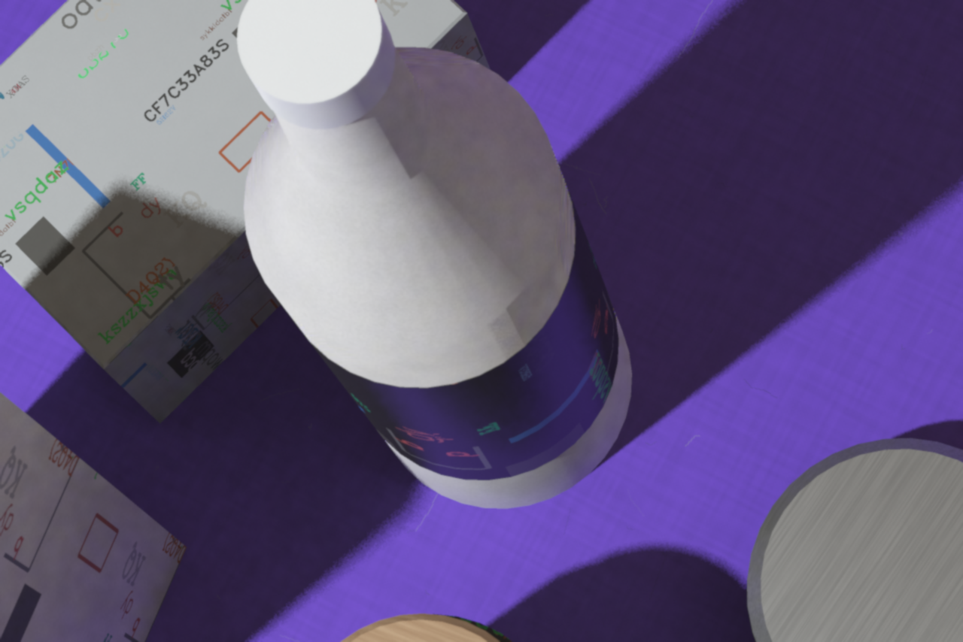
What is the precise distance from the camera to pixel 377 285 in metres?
0.743

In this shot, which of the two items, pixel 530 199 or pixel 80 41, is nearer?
pixel 530 199

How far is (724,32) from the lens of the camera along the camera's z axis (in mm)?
968

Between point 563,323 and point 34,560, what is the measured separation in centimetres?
14.8

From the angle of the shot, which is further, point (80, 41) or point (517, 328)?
point (80, 41)

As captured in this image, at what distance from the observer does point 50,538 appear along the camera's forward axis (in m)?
0.832

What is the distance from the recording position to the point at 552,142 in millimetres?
966

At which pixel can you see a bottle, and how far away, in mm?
(431, 254), 737 mm

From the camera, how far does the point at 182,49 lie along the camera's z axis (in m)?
0.916

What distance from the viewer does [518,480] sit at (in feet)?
2.977

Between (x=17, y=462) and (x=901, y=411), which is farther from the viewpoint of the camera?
(x=901, y=411)

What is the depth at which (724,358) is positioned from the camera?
0.942m

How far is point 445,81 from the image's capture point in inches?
29.14

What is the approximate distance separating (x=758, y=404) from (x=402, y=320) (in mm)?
211

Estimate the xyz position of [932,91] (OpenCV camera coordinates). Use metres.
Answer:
(0.133, -0.068, 0.954)

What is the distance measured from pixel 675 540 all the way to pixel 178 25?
0.205 m

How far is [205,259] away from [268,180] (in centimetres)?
15.3

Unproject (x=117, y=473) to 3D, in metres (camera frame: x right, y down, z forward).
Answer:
(-0.108, 0.045, 0.959)
